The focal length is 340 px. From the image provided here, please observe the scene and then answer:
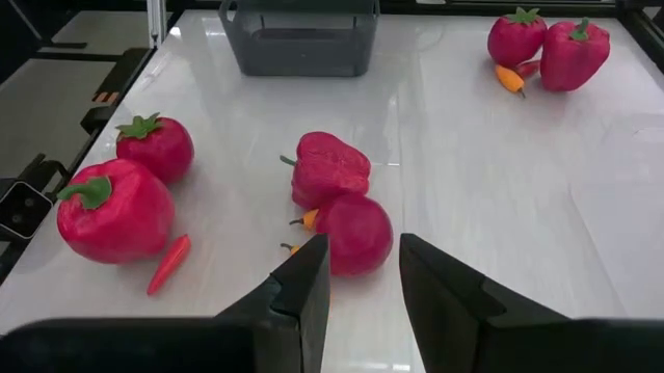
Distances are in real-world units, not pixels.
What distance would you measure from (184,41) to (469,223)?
0.489m

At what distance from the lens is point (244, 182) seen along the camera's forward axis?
1.170 ft

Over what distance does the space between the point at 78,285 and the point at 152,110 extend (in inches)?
8.93

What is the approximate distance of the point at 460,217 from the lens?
0.327 metres

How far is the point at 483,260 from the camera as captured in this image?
30.0cm

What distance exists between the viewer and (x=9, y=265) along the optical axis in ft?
0.989

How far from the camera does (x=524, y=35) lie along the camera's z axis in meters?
0.421

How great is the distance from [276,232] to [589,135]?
37.5 centimetres

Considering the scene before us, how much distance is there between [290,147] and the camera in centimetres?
38.6

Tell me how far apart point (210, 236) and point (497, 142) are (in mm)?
326

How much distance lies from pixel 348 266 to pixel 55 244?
0.278 metres

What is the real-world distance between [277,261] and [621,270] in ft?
0.999

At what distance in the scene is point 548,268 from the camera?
0.294m

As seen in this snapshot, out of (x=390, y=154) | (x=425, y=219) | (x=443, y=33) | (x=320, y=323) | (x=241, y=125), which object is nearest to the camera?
(x=320, y=323)

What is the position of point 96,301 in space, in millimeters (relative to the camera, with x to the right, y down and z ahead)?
(-200, 98, 284)

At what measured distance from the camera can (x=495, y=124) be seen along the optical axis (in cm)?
40.3

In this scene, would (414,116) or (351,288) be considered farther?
(414,116)

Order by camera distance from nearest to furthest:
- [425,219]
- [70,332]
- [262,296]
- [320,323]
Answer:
[70,332] → [262,296] → [320,323] → [425,219]

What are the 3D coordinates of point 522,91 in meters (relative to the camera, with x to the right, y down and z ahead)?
(0.248, -0.123, 0.435)

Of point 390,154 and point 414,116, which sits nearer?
point 390,154

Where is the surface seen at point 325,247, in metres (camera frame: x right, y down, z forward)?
(-0.002, 0.017, 0.096)

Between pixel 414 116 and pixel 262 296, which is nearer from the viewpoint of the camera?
pixel 262 296

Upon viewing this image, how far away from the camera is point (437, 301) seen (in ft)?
0.249
